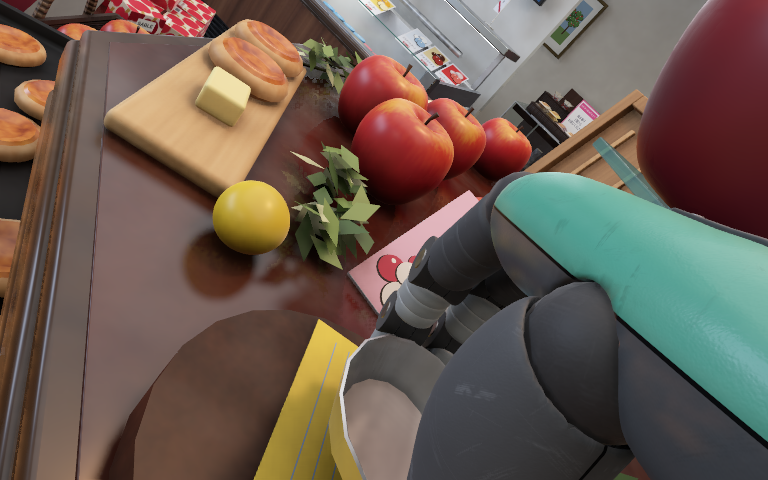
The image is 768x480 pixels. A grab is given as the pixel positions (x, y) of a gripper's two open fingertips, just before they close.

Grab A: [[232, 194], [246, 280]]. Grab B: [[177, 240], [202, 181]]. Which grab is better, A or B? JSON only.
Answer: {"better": "A", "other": "slips"}

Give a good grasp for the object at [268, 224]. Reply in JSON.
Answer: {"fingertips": [[176, 184], [300, 284]]}

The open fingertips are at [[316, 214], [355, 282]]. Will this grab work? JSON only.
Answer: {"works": true}

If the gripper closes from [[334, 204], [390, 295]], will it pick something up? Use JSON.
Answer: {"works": false, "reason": "blocked"}

